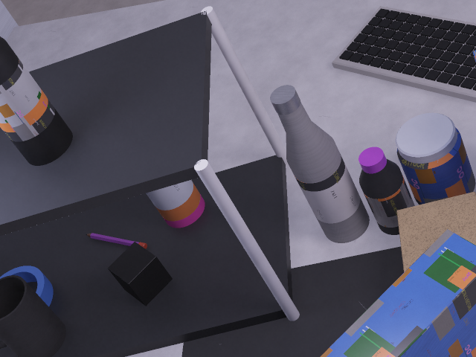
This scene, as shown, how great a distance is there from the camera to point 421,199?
1146 millimetres

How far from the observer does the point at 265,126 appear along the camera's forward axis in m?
1.264

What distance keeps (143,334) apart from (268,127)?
1.041 feet

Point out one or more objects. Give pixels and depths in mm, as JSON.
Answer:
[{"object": "bottle", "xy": [320, 170], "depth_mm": 1089}, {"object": "jar", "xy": [433, 158], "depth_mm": 1085}]

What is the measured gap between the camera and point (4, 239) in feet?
4.658

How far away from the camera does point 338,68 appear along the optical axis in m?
1.405

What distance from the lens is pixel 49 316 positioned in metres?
1.210

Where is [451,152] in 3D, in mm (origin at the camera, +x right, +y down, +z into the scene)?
(246, -30, 1091)

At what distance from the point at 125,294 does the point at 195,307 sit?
11.4 centimetres

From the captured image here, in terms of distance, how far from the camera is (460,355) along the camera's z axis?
0.750 meters

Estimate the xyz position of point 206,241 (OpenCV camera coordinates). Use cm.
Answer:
(-4.2, 8.3, 125.1)

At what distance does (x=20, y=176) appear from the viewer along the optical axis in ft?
3.481

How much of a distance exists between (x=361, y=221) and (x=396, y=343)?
465 millimetres

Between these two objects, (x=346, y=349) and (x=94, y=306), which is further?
(x=94, y=306)

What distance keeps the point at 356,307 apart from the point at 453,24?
477mm

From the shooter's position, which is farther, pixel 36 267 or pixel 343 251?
pixel 36 267

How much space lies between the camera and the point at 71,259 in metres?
1.331

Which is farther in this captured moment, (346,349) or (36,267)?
(36,267)
